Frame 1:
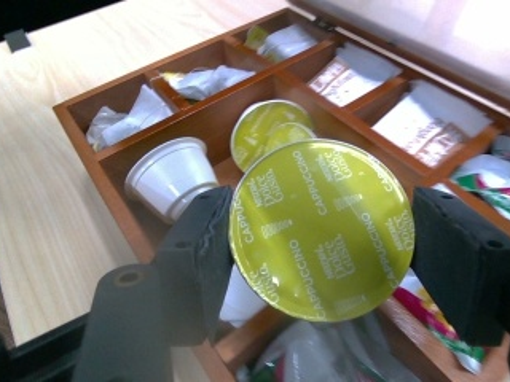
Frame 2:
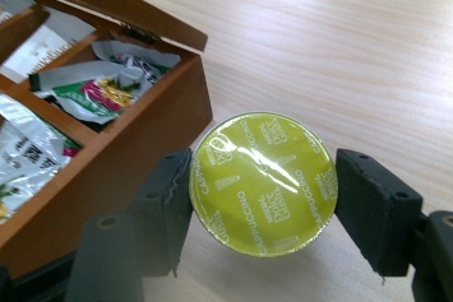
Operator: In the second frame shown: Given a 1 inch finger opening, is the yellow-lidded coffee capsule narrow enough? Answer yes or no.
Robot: no
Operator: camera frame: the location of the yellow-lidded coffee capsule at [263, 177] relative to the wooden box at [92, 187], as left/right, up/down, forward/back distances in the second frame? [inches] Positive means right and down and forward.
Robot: [2.8, -0.3, -1.2]
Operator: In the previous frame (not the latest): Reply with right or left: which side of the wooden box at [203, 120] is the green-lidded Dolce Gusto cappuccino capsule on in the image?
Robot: right
